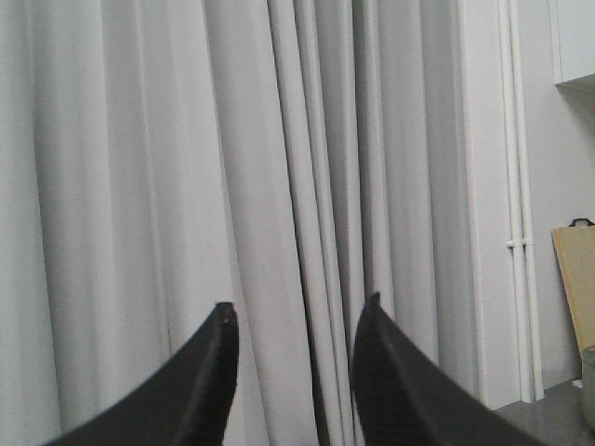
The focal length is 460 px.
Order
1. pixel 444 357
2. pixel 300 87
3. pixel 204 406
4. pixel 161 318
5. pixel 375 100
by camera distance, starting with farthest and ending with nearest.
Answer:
pixel 444 357 > pixel 375 100 > pixel 300 87 > pixel 161 318 > pixel 204 406

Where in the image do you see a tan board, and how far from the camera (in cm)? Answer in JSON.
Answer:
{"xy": [575, 279], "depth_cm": 107.3}

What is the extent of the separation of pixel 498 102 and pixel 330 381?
0.705 metres

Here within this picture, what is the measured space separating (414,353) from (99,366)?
24.08 inches

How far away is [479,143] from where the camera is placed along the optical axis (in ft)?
3.287

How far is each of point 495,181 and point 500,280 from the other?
0.216 m

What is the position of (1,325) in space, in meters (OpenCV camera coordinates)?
(-0.342, 0.140, 0.534)

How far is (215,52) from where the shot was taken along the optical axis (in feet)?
2.408

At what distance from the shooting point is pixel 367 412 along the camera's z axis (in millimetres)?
91

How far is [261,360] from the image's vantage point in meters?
0.761

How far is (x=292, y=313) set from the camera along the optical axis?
2.558ft

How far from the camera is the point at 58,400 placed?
58.5 cm

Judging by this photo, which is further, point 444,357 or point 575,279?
point 575,279

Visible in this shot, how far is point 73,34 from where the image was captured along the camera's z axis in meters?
0.616

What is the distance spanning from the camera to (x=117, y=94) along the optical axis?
0.634 meters

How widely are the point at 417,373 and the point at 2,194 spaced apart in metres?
0.584

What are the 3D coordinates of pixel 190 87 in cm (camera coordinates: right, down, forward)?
(-16.0, -17.3, 68.3)

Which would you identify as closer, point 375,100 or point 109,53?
point 109,53
